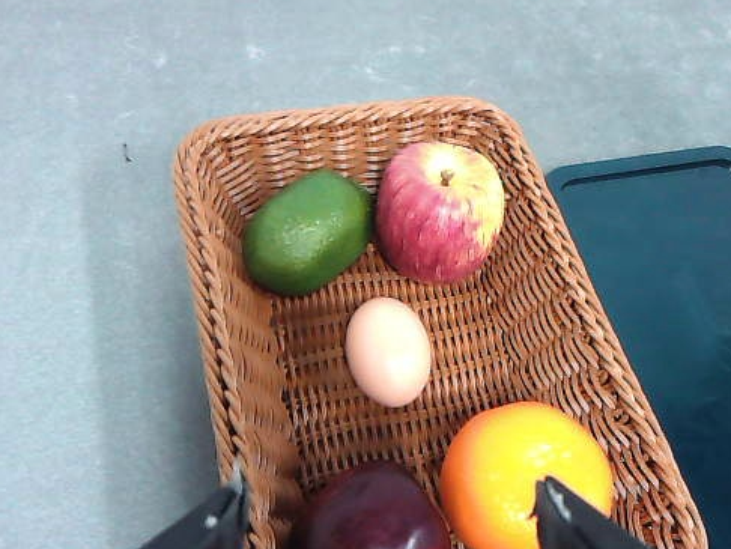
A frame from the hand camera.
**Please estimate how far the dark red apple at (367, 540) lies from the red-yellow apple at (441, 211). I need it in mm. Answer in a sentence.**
The real-world distance between the dark red apple at (367, 540) and the red-yellow apple at (441, 211) is approximately 167 millimetres.

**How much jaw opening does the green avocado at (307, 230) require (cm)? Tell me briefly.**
The green avocado at (307, 230) is approximately 5.3 centimetres in width.

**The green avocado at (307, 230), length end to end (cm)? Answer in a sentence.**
At full length, the green avocado at (307, 230) measures close to 7.8 centimetres.

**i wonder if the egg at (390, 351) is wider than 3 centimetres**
yes

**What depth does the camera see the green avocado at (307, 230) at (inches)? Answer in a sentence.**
Seen from the camera, the green avocado at (307, 230) lies at a depth of 13.8 inches.

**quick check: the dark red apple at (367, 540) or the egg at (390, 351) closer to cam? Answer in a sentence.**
Of the dark red apple at (367, 540) and the egg at (390, 351), the one in front from the camera's view is the dark red apple.

